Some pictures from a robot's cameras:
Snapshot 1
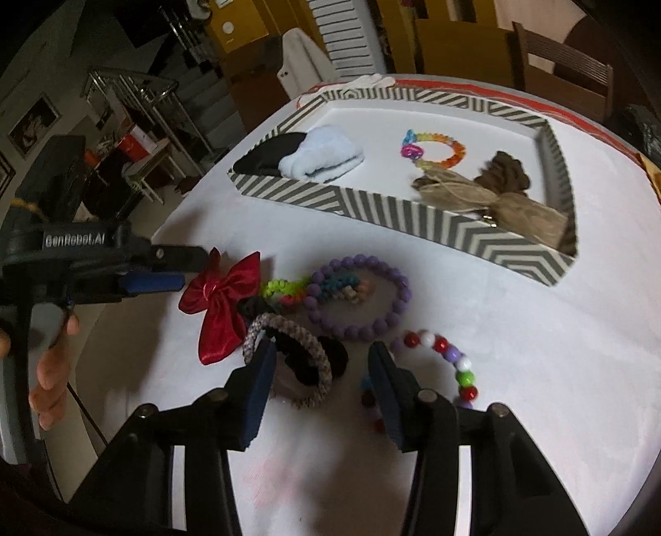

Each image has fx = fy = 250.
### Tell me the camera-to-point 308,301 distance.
16.5cm

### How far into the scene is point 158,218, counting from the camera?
204.7cm

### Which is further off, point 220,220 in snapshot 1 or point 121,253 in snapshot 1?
point 220,220 in snapshot 1

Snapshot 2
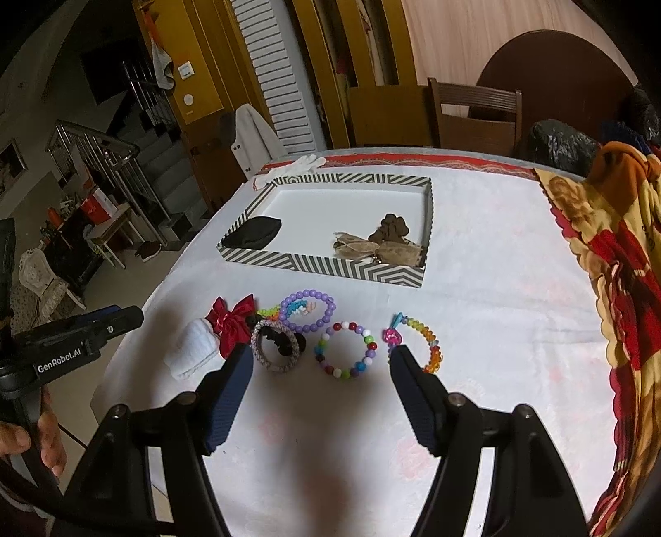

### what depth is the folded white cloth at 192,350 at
28.1cm

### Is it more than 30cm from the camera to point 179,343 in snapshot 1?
no

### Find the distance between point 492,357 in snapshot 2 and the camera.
22.2cm

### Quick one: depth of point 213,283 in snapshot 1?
19.1cm

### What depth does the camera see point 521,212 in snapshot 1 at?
12.5cm

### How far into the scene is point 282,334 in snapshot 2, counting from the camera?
27.2cm

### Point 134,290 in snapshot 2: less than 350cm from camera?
yes

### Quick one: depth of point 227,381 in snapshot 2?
8.7cm

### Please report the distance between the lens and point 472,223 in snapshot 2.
35.4cm

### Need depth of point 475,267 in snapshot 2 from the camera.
30.0cm

